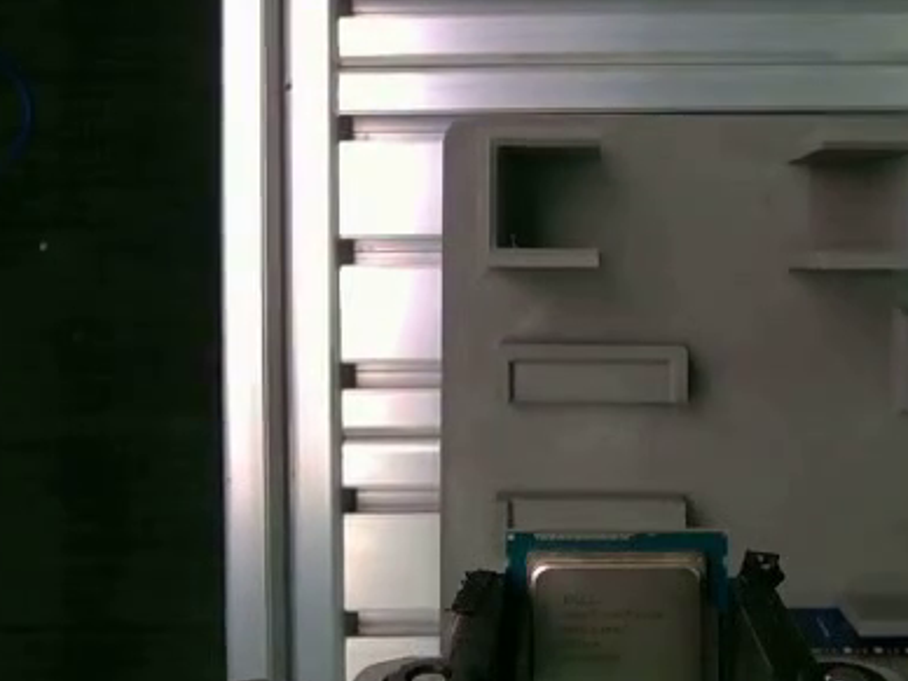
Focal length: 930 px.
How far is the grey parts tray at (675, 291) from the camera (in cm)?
29.4
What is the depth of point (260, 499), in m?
0.298
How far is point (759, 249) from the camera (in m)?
0.293
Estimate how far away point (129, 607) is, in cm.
114.3
